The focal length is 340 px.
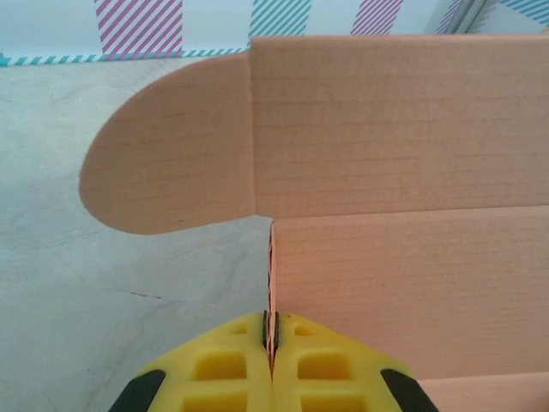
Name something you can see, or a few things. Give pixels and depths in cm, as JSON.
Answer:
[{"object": "box", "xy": [386, 172], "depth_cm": 7.7}]

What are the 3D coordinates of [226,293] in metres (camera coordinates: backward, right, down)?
(-0.202, -0.026, 0.052)

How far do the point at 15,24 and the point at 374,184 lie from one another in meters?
0.38

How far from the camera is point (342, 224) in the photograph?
0.09 m

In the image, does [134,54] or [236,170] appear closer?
[236,170]

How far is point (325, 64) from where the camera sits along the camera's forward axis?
0.202 ft

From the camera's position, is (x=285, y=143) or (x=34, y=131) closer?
(x=285, y=143)

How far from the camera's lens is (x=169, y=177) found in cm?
7.0

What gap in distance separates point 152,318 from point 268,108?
0.16m

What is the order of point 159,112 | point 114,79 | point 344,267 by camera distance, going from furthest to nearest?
point 114,79, point 344,267, point 159,112

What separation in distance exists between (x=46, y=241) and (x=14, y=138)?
10.1cm

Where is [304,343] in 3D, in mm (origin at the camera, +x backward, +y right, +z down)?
(-72, 7, 29)

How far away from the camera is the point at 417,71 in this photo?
0.06 meters

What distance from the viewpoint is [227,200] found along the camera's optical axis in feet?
0.25

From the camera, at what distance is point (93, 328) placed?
174 millimetres

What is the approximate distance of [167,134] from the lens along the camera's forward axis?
0.213 ft

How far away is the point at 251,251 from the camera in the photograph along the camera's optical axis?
226 mm

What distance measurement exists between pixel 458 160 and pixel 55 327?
0.19 metres
